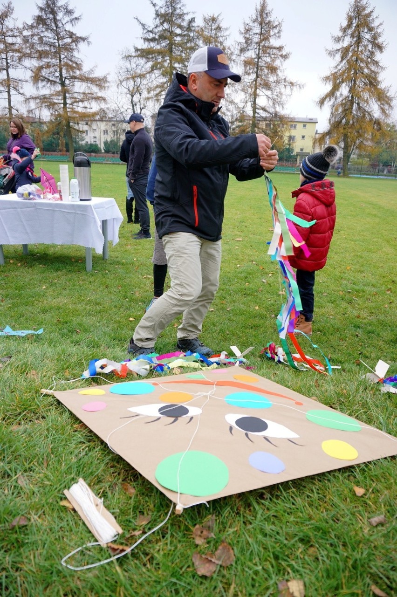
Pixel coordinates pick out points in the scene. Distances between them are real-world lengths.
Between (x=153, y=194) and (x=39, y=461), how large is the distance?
15.8 feet

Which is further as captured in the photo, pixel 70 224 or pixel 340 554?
pixel 70 224

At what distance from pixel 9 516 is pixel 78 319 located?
2.94 meters

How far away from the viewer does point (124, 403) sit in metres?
2.01

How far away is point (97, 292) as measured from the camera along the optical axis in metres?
5.05

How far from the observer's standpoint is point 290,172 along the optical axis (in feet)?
144

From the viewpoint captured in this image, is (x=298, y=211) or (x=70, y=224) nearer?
(x=298, y=211)

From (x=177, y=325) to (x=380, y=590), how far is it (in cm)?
323

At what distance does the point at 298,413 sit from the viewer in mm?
2045

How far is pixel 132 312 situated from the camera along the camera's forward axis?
4.51 m

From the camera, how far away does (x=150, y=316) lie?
9.77ft

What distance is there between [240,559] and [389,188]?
1168 inches

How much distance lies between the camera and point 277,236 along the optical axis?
2.79 meters

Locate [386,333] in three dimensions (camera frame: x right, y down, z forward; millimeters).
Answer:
(1891, 351, 4270)

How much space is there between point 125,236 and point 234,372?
5.75m

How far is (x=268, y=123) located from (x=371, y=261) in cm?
3485

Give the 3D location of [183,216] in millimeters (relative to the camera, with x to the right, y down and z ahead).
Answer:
(-99, -540, 2789)

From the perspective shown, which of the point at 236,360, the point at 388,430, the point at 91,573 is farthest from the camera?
the point at 236,360

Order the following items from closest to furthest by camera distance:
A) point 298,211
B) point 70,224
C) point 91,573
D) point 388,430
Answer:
point 91,573, point 388,430, point 298,211, point 70,224

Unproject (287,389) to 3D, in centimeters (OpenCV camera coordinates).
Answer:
(50, 52, 240)

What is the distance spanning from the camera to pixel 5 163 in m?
7.38

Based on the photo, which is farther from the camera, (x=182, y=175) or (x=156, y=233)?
(x=156, y=233)

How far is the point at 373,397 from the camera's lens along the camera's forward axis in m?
2.45
